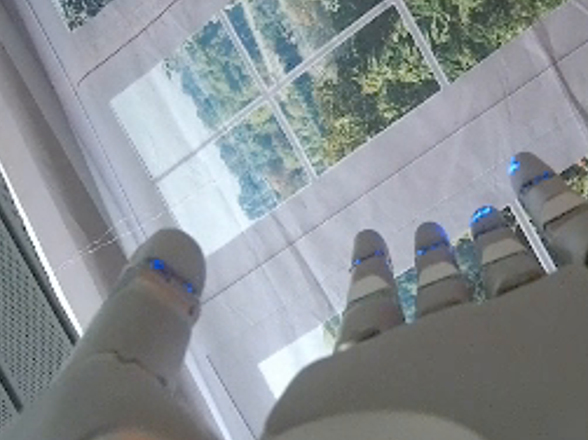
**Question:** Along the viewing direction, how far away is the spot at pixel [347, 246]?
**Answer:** 66.0 cm

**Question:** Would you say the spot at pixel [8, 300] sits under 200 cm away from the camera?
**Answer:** yes

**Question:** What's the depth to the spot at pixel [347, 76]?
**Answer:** 62.8 cm

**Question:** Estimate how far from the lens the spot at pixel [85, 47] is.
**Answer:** 77.8 cm

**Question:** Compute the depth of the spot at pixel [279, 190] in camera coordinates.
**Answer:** 68.8 cm

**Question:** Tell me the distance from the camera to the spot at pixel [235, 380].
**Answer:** 75.3 cm

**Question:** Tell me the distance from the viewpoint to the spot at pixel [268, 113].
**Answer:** 68.0 cm

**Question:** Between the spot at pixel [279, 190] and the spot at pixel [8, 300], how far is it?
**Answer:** 109.8 cm

